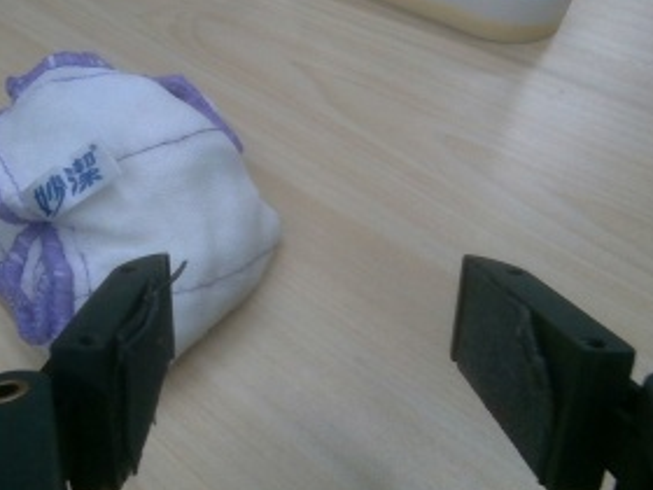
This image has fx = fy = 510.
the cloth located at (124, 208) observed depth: 138mm.
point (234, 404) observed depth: 150mm.
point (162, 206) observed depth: 143mm.
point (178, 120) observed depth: 151mm.
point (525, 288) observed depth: 86mm.
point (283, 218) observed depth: 196mm.
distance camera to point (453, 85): 255mm.
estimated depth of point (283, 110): 236mm.
